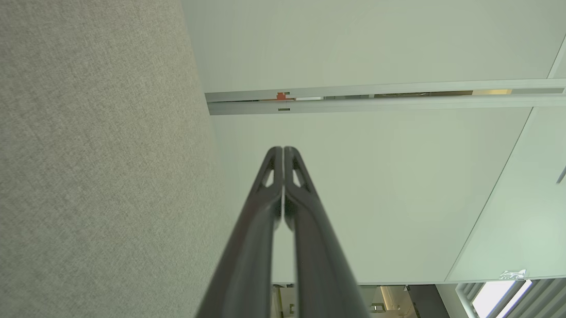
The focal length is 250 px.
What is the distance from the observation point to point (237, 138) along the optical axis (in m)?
0.81

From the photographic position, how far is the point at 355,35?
0.62 meters

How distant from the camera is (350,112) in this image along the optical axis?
2.452 ft

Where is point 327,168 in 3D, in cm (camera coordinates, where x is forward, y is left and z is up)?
(86.8, -15.0, -3.2)

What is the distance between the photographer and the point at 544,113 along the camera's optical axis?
2.598ft

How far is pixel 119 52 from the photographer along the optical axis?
19.6 centimetres

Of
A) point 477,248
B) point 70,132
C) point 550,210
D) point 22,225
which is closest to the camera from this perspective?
point 22,225

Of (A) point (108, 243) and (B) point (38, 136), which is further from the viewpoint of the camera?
(A) point (108, 243)

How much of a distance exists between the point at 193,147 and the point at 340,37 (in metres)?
0.48

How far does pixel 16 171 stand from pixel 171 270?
0.649 ft

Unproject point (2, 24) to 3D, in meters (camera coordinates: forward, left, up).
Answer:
(0.111, 0.144, 0.068)

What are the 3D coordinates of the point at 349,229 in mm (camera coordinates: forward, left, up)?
(1044, -269, -283)

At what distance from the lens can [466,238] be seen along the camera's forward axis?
108.0 centimetres

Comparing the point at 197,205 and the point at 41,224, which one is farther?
the point at 197,205

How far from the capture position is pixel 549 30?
0.60 metres

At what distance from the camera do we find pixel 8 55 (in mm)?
115

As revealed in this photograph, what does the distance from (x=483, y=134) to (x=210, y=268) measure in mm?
879

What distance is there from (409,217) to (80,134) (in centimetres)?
108.1

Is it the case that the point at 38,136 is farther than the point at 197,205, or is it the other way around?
the point at 197,205

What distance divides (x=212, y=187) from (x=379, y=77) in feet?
1.76

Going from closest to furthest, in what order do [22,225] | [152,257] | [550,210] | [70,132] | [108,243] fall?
[22,225], [70,132], [108,243], [152,257], [550,210]

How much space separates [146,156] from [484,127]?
93.6 centimetres

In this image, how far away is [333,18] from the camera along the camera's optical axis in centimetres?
59.4
